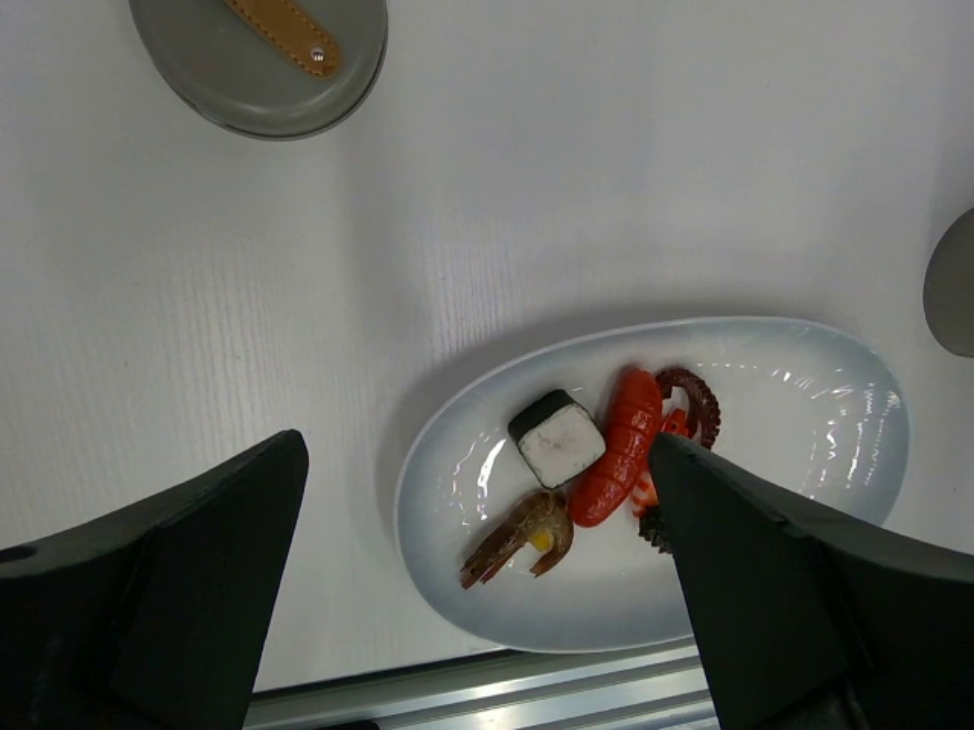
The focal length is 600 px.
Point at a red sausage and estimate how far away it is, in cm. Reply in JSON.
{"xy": [603, 487], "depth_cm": 32.9}
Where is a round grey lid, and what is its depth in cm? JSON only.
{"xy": [948, 288], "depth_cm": 36.9}
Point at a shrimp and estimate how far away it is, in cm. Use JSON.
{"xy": [539, 520], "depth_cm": 33.8}
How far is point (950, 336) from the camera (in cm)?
38.4
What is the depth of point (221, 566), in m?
0.102
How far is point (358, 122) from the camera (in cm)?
28.9
